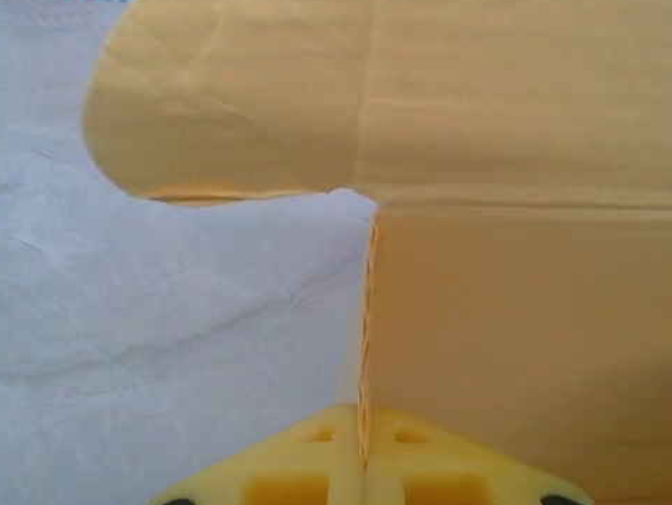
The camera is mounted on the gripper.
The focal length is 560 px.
- Distance of the spot at pixel (210, 398) from the lens in millimeters?
- 221 millimeters
- Of the spot at pixel (162, 429) and the spot at pixel (338, 102), which sits deeper in the scene?
- The spot at pixel (162, 429)
- What's the distance from my viewpoint to the spot at pixel (58, 258) in millimeters?
- 263 millimeters
- How far is the spot at pixel (11, 209) from me, looking through this camera in millimeters?
- 283 millimeters
- Say the depth of the spot at pixel (627, 148). In millimeters, please.
- 76 millimeters
